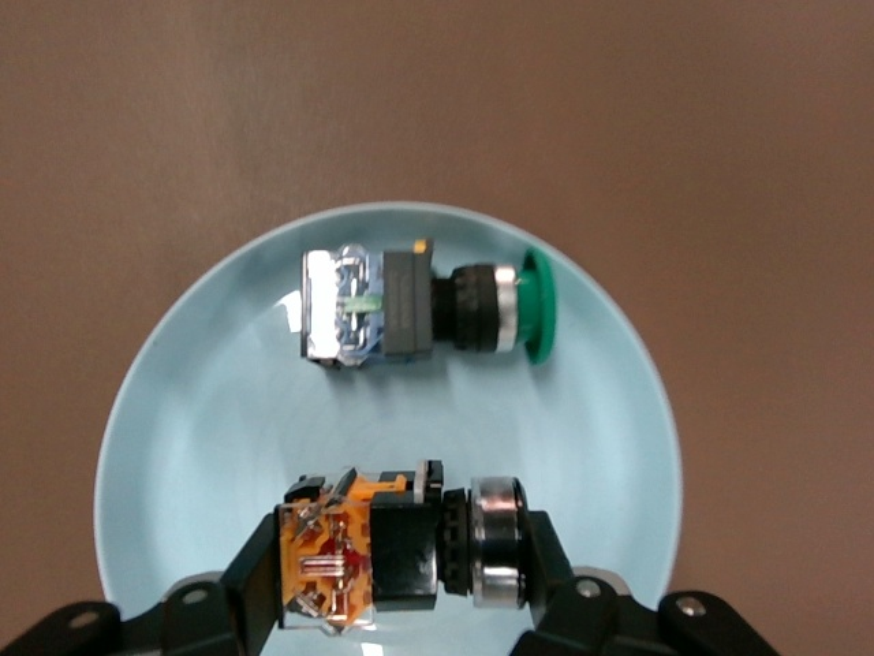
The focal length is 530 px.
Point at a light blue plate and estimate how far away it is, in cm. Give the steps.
Location: (220, 417)
Edges: (113, 413), (667, 401)
Span in the image = √((667 − 113)² + (413 − 401)²) = 554 px
Real span ≈ 17.7 cm
Distance from the camera = focal length × real span / span in the image = 530 × 17.7 / 554 = 16.9 cm
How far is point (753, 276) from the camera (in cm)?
20.8
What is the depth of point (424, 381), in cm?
18.8
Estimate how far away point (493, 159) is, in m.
0.202
